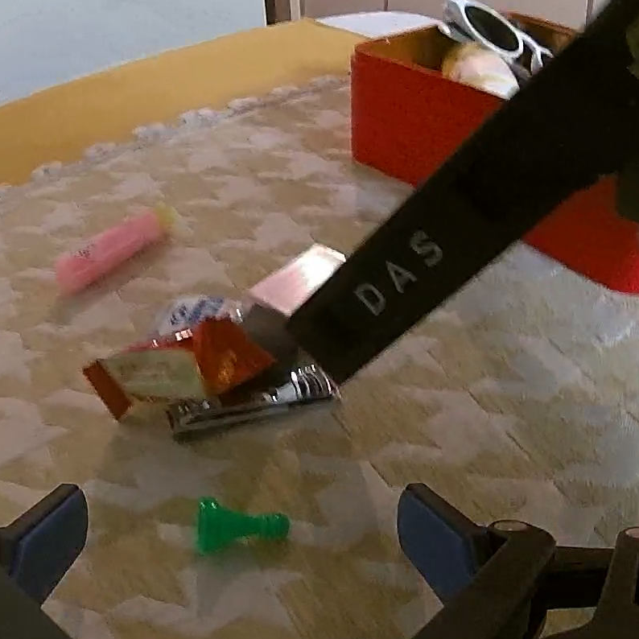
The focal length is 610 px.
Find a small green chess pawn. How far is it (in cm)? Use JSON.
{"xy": [220, 526], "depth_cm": 15.5}
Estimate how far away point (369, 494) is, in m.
0.169
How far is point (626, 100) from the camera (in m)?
0.074
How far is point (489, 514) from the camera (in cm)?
15.8
